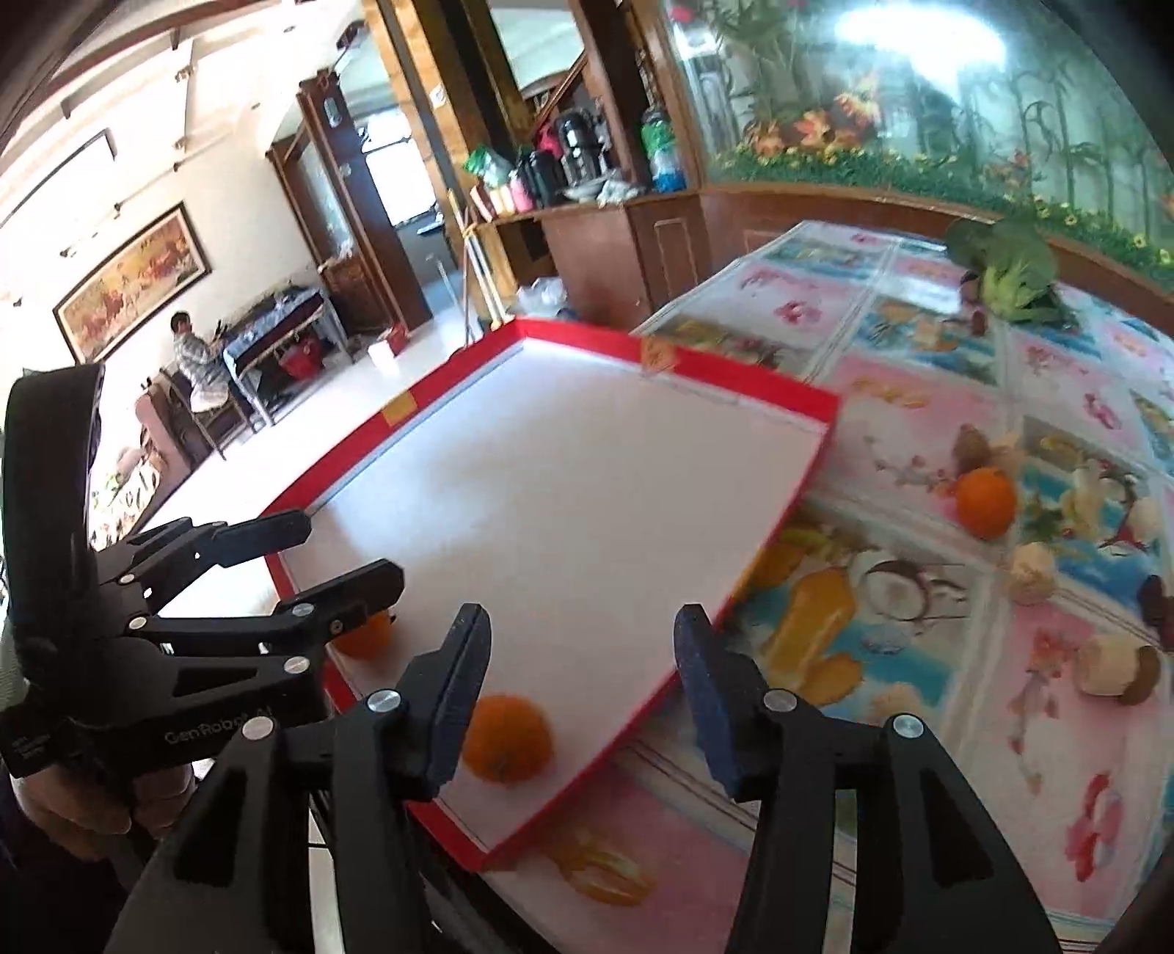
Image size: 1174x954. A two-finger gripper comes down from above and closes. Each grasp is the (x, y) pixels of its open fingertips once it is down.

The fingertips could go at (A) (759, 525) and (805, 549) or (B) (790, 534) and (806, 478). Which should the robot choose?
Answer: A

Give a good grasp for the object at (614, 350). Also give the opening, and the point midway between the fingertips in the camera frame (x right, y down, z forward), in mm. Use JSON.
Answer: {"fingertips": [[765, 490], [833, 520]], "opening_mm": 35, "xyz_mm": [97, 4, 187]}

